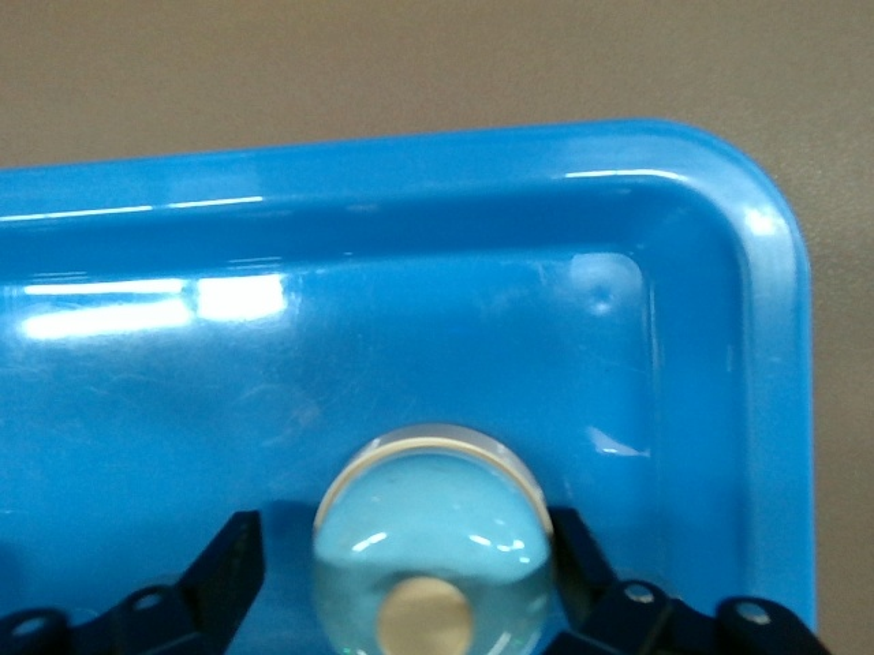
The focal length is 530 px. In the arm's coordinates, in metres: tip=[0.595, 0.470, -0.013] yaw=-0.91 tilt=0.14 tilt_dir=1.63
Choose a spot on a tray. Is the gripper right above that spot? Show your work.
Tray: at (583, 294)
Going straight down, the gripper lands at: (405, 521)
Gap right in the image ≈ 0.051 m
Gap up in the image ≈ 0.069 m
Image right, in the arm's axes = (cos(yaw), sin(yaw)) = (cos(-0.91), sin(-0.91)) = (0.614, -0.790)
Image up, in the arm's axes = (-sin(yaw), cos(yaw)) = (0.790, 0.614)
Move = gap right * image right + gap up * image up = 0.051 * (0.614, -0.790) + 0.069 * (0.790, 0.614) = (0.086, 0.002) m
Goal = tip + move = (0.595, 0.470) + (0.086, 0.002) = (0.681, 0.472) m
Distance to move = sqrt(0.086^2 + 0.002^2) = 0.086 m
Lined up (within 0.02 m)? 0.086 >= 0.02, so no
